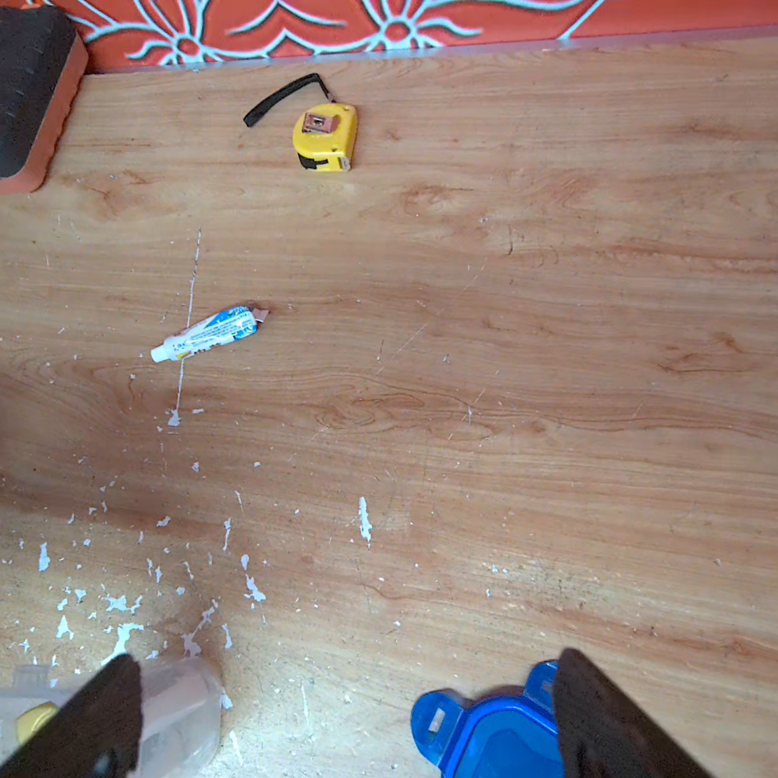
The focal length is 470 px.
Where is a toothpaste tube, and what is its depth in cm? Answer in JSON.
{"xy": [225, 327], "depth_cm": 38.0}
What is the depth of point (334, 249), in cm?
40.4
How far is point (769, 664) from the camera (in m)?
0.267
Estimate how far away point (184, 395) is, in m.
0.388
